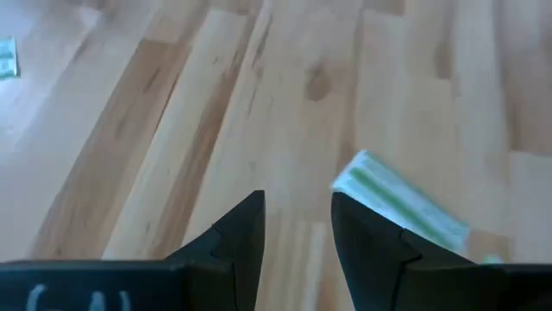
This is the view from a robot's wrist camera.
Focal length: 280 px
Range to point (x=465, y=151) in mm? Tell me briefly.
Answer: 212 mm from the camera.
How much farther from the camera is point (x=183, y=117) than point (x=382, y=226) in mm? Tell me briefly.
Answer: About 130 mm.
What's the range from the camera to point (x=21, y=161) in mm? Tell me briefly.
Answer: Close to 185 mm.
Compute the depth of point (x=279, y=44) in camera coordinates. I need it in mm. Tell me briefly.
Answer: 239 mm or so.
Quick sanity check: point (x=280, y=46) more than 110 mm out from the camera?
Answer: Yes
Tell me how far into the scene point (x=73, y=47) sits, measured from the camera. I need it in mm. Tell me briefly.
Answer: It's about 223 mm away.
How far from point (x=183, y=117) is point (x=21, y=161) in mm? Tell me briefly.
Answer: Estimated: 109 mm.
